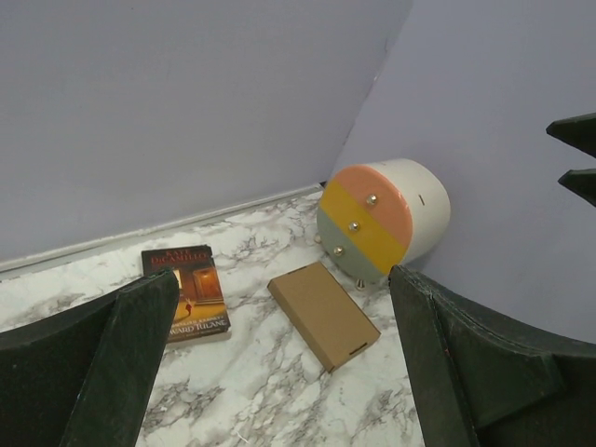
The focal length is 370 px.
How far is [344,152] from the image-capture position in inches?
40.79

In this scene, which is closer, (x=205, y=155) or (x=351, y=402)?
(x=351, y=402)

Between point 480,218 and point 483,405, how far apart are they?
82.4 centimetres

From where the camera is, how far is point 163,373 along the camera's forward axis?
1.806 ft

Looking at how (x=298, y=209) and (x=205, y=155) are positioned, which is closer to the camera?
(x=205, y=155)

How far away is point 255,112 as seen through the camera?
71.7 centimetres

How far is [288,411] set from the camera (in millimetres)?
576

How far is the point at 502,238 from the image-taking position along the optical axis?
0.79 meters

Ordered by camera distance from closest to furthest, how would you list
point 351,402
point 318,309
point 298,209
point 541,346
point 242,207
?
point 541,346
point 351,402
point 318,309
point 242,207
point 298,209

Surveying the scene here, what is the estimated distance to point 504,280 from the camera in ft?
2.65

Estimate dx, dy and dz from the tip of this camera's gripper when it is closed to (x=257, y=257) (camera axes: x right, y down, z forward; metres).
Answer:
(-0.087, 0.044, 0.635)

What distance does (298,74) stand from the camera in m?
0.72

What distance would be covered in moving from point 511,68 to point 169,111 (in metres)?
0.64

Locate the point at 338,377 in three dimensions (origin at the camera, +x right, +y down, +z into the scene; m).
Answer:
(0.066, 0.266, 0.648)

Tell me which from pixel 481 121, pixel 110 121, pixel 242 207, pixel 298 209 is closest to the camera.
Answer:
pixel 110 121

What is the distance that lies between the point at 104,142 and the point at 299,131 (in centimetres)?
42.9

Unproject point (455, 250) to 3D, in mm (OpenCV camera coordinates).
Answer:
(370, 54, 871)

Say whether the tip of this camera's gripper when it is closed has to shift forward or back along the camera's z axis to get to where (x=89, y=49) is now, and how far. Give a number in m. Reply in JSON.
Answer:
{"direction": "forward", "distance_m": 0.309}

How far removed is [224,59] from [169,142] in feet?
0.56

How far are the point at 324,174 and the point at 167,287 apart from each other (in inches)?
37.86

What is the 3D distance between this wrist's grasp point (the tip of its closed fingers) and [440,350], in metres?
0.07

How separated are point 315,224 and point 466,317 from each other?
2.760 ft

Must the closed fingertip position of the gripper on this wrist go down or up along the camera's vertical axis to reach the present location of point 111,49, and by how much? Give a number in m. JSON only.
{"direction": "up", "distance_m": 0.253}

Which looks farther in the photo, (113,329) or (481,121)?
(481,121)

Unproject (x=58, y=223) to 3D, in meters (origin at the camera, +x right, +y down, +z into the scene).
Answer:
(-0.406, -0.009, 0.603)

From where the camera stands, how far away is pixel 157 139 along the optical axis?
2.016ft

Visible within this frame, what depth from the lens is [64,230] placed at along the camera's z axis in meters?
0.62
